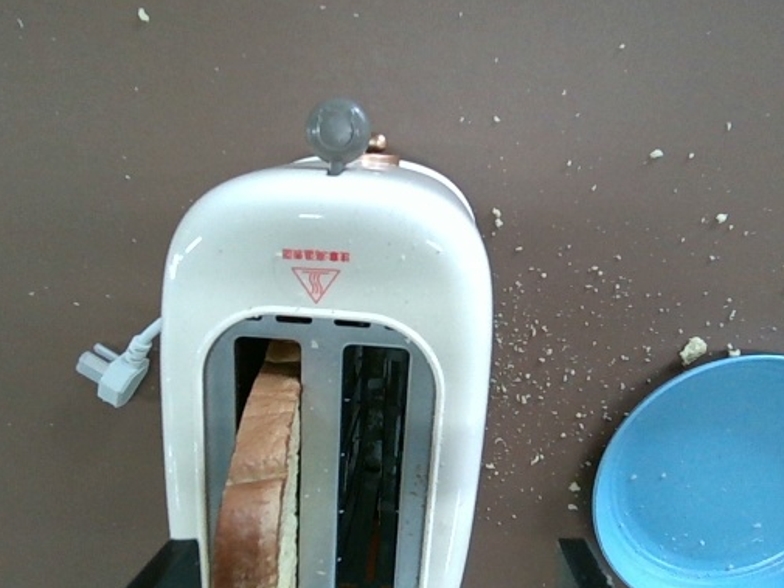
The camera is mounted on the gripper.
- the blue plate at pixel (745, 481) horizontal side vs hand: right
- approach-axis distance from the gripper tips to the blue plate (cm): 24.1
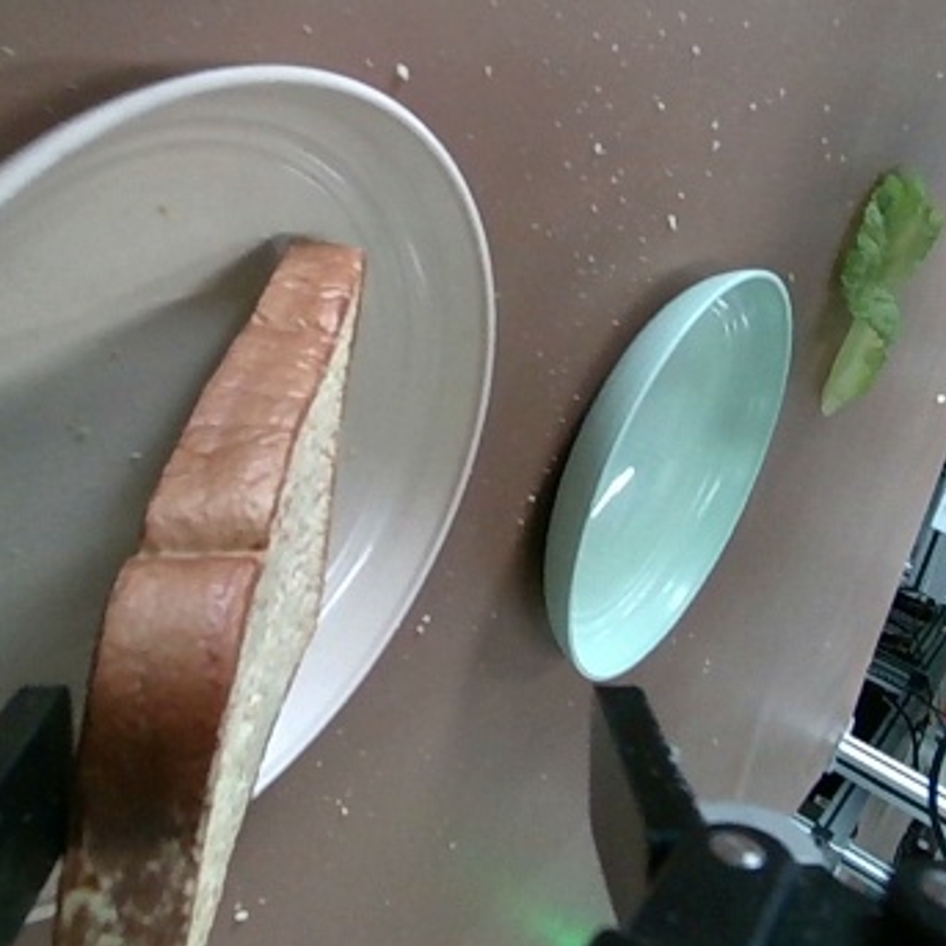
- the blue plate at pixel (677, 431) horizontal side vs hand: right
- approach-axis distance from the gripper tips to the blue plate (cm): 35.2
